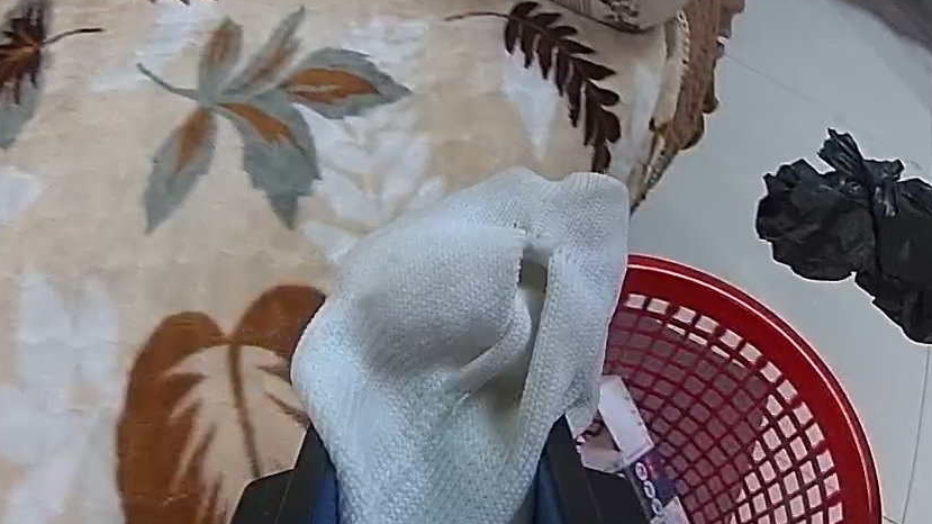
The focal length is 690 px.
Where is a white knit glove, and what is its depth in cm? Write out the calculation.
Position in the image: (454, 391)
Opposite edges: (294, 392), (541, 446)
Size in the image = sqrt((541 - 294)^2 + (446 - 392)^2) = 253 px
Physical size: about 3.9 cm
Distance from the camera = focal length * physical size / size in the image = 690 * 3.9 / 253 = 10.6 cm
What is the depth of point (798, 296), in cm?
87.9
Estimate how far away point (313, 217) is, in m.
0.304
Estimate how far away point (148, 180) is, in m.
0.303
